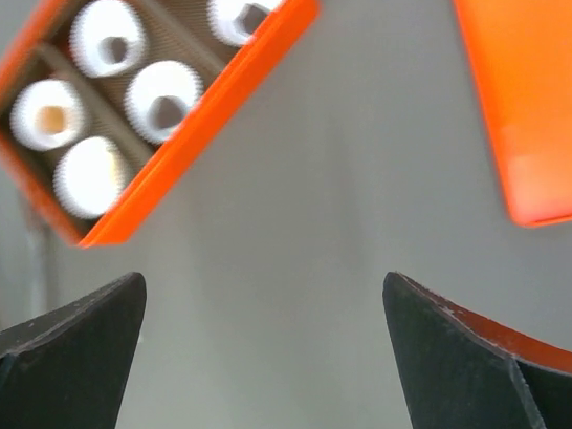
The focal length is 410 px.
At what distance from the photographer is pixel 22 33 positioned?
1.548 feet

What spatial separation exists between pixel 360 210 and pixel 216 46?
0.673ft

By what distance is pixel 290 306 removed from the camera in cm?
38.2

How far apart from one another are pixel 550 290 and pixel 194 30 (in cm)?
39.1

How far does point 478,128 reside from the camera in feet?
1.141

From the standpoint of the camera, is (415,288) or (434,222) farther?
(434,222)

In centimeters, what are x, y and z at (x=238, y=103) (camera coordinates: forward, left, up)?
(39.0, 4.5, 10.5)

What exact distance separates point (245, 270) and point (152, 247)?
10.4cm

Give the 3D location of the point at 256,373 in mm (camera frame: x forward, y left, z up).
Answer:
(388, 29, -153)

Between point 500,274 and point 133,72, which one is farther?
point 133,72

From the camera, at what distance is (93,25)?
41.5 cm

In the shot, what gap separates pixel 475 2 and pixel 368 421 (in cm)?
37.1

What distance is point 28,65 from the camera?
41.5cm

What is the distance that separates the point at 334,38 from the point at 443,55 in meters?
0.097

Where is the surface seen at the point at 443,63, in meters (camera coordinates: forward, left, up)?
(0.357, -0.135, 0.129)

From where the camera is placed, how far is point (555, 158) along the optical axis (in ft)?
1.089

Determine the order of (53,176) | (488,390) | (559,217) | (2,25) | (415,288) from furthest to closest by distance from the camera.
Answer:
(2,25), (53,176), (559,217), (415,288), (488,390)

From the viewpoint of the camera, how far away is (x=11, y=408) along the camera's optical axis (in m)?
0.069

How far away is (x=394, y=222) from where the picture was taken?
36.2 centimetres

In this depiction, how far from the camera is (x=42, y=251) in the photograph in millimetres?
455

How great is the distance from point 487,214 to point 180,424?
353 mm

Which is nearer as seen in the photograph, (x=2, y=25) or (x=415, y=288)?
(x=415, y=288)

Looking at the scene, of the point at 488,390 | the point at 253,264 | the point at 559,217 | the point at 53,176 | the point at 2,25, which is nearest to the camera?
the point at 488,390
